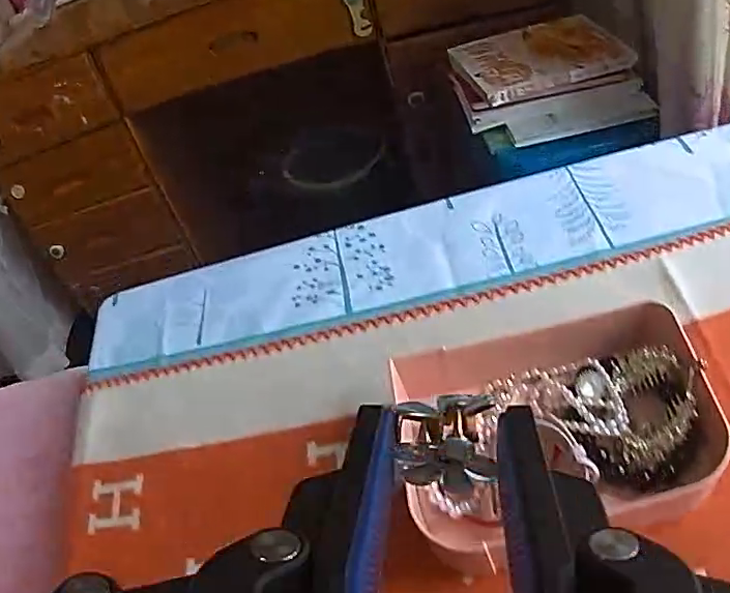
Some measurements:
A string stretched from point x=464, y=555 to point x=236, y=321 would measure 11.1 in.
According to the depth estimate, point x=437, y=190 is 50.2 in from the camera.
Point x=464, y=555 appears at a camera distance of 11.8 in.
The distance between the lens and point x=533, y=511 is 3.4 in.
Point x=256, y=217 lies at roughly 56.8 in from the camera.
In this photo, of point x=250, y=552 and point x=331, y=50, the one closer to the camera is point x=250, y=552.
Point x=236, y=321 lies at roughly 20.1 in from the camera.
